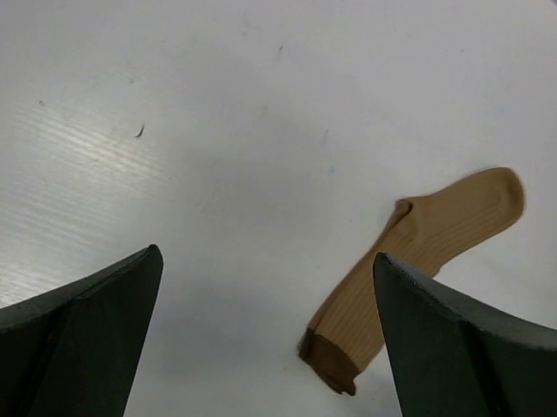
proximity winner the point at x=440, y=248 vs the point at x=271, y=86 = point at x=271, y=86
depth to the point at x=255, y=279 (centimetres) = 33.2
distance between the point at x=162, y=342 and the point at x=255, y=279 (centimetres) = 9.2
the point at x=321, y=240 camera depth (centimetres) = 35.6
